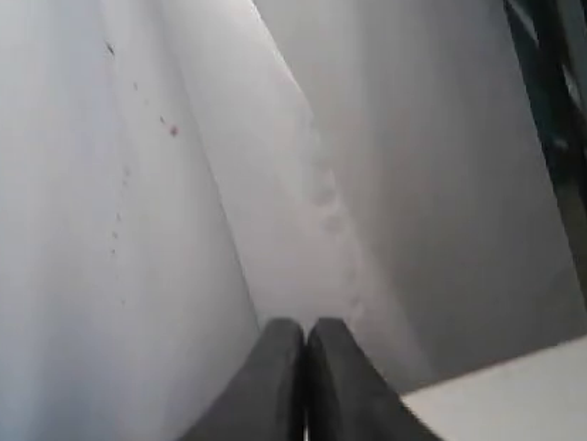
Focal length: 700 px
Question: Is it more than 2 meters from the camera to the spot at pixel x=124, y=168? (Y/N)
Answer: N

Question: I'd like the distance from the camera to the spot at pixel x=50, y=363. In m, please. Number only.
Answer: 0.886

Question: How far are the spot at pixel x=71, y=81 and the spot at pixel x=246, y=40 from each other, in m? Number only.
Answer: 0.207

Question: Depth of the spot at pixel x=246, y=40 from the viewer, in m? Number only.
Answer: 0.772

